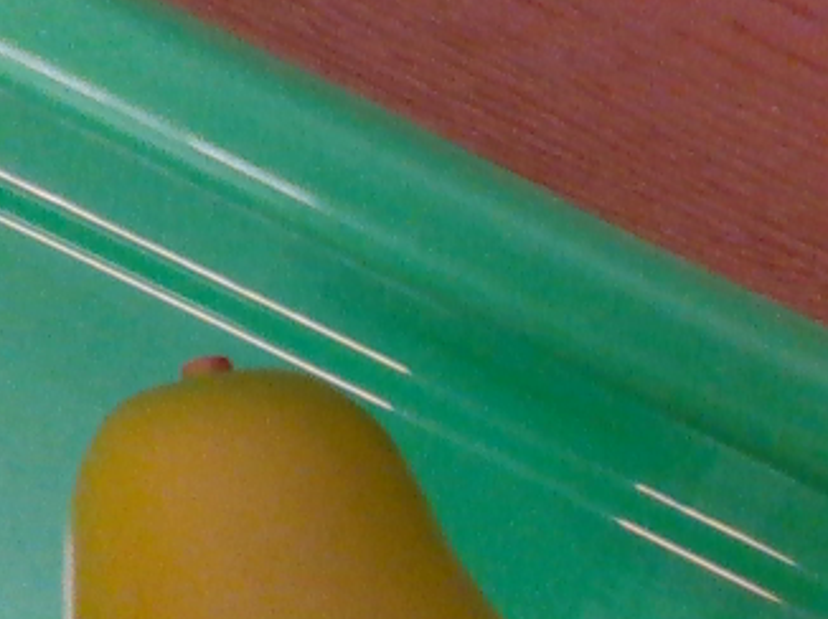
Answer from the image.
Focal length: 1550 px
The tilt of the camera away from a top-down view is 4°.
